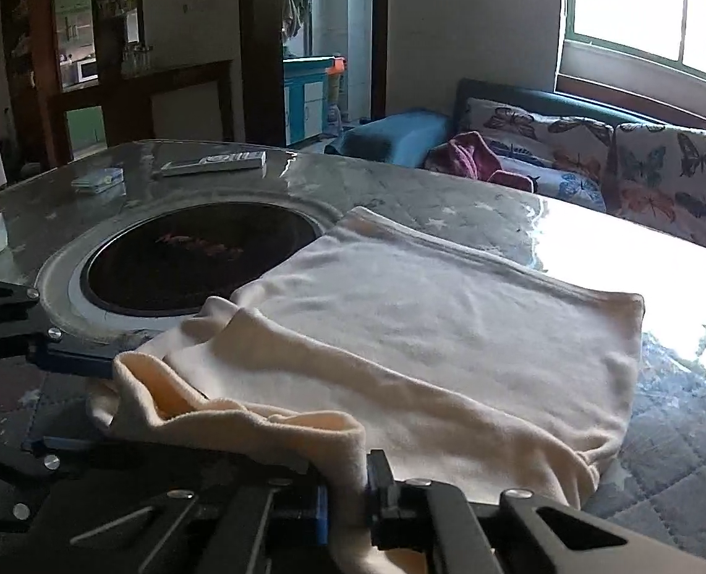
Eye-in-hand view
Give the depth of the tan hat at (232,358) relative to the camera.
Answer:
No tan hat visible.
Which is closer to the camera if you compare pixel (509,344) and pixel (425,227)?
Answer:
Pixel (509,344).
